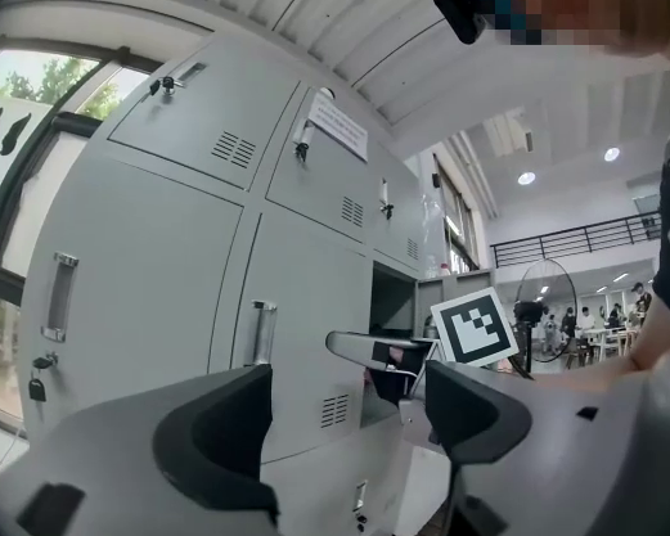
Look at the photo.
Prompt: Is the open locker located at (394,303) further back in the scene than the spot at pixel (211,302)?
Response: Yes.

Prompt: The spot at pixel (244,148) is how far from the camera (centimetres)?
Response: Approximately 31.5 centimetres.

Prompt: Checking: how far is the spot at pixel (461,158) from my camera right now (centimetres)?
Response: Approximately 378.4 centimetres.

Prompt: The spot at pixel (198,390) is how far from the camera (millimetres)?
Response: Approximately 64 millimetres.

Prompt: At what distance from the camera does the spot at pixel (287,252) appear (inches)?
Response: Approximately 13.5 inches.

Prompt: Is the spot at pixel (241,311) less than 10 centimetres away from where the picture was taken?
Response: No.

